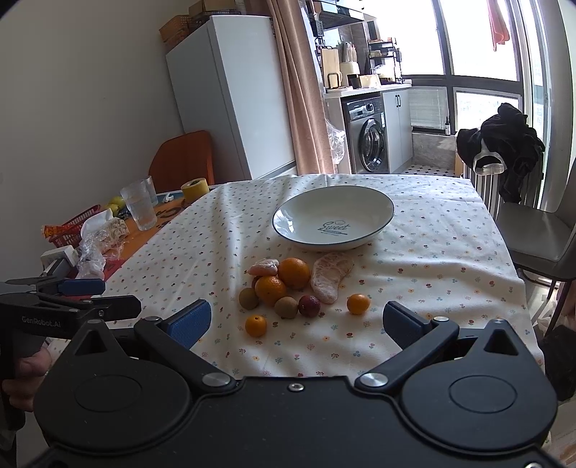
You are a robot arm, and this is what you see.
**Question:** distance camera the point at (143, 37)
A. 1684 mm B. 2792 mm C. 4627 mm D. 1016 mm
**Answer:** D. 1016 mm

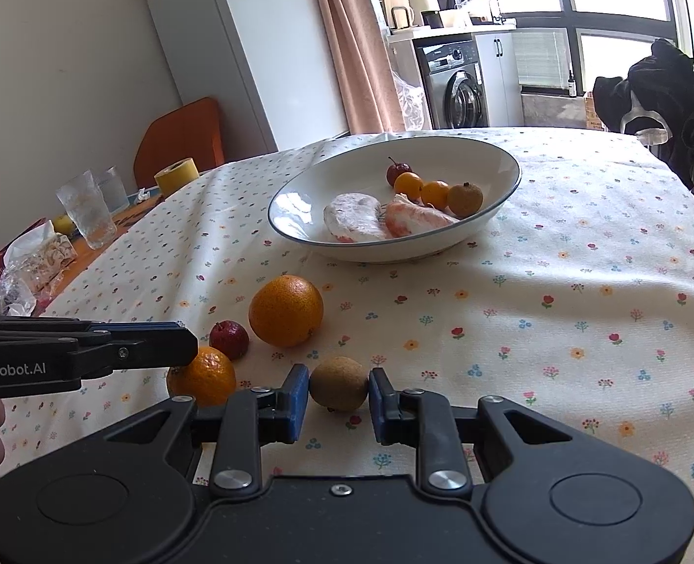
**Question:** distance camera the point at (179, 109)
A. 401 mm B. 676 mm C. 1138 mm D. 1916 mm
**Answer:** C. 1138 mm

